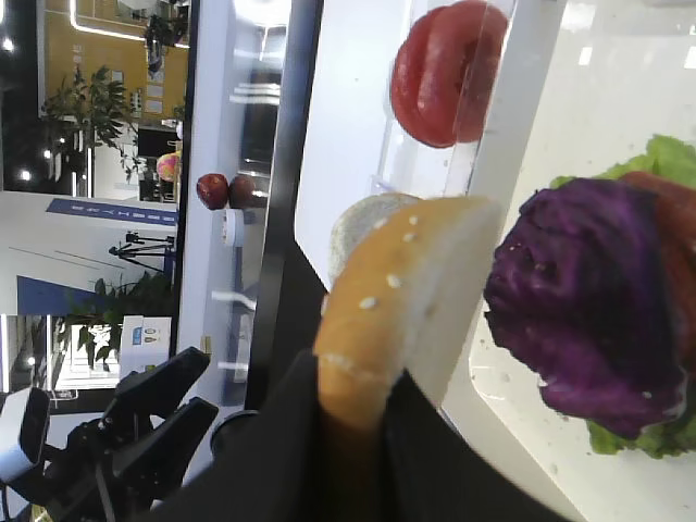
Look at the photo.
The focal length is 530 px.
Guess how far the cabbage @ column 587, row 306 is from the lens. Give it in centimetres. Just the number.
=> 18.0
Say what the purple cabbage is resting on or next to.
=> The purple cabbage is on top of green leaves.
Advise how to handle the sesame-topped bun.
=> Grip it gently to avoid squashing it.
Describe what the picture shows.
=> A dark gripper holds a sesame-topped bun above a white work surface with a red tomato-like item, purple cabbage and leafy greens, with an indoor room and another black gripper in the background.
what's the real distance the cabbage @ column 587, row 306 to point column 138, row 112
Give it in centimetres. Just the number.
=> 550.8
